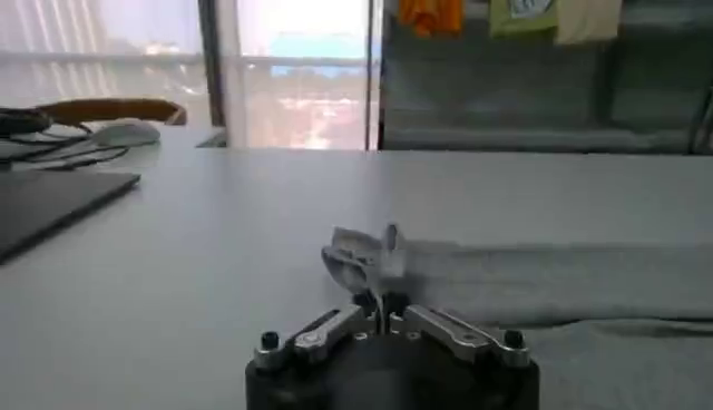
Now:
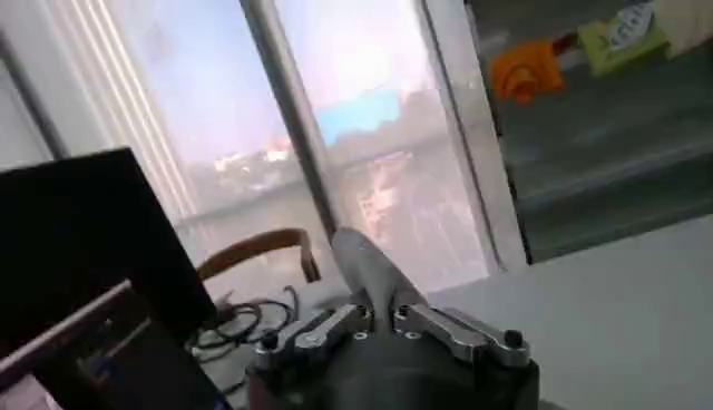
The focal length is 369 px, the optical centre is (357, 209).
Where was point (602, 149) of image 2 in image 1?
[482, 119]
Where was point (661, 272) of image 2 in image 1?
[426, 168]
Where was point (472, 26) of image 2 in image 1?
out of view
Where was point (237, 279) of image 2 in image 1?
hidden
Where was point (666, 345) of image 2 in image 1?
[375, 199]
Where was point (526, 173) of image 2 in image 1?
[412, 118]
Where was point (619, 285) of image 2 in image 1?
[388, 169]
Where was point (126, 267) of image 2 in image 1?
out of view
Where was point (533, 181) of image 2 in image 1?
[412, 124]
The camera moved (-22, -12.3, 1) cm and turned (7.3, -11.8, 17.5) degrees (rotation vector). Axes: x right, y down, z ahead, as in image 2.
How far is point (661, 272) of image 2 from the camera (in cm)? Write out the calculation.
In image 1: (426, 168)
Lens distortion: small
Corrected for the turn = (426, 168) rotated by (-7.3, 11.8, -17.5) degrees = (497, 182)
Shift in x = 497 - 661 = -164 px
Pixels from centre = 497 - 357 = 140 px
Depth = (focal length * move right - pixels from centre * move ahead) / shift = (369 * (-22) - 140 * 1) / (-164) = (-8118 - 140) / (-164) = -8258 / (-164) = 50.4 cm
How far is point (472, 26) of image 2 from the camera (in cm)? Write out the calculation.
In image 1: out of view, so can't triangulate
Estimated depth ≈ 91.0 cm
